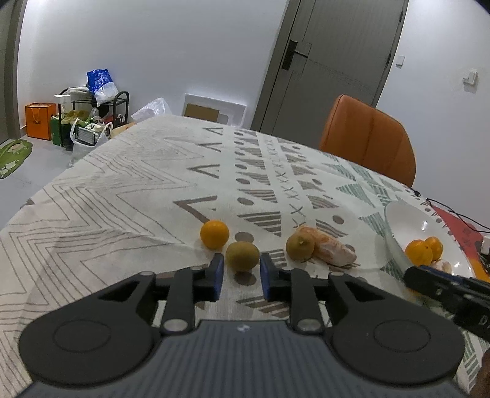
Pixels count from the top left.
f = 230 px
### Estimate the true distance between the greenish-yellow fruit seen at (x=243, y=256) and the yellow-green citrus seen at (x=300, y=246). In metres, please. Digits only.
0.061

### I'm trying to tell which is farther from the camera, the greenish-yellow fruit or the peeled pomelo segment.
peeled pomelo segment

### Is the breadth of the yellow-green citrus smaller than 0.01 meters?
no

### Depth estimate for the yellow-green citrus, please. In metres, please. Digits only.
0.201

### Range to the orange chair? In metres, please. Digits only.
0.735

